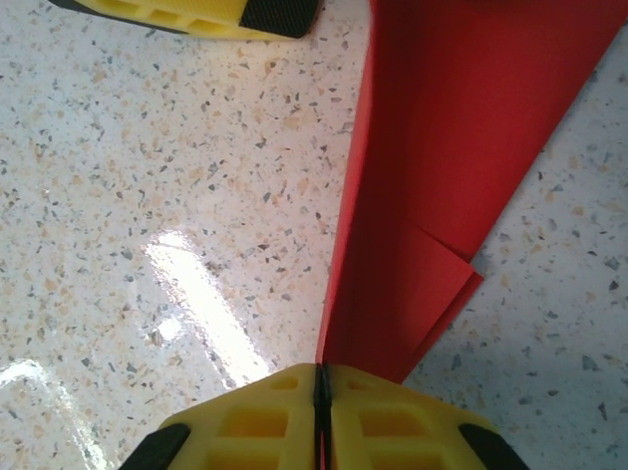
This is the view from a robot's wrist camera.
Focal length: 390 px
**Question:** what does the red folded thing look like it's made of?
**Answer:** It looks like paper or thin card.

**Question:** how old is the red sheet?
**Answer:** can't tell from a photo

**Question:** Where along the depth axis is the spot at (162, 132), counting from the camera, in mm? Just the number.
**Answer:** 132

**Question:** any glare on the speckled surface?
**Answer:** yes, bright reflections on the left

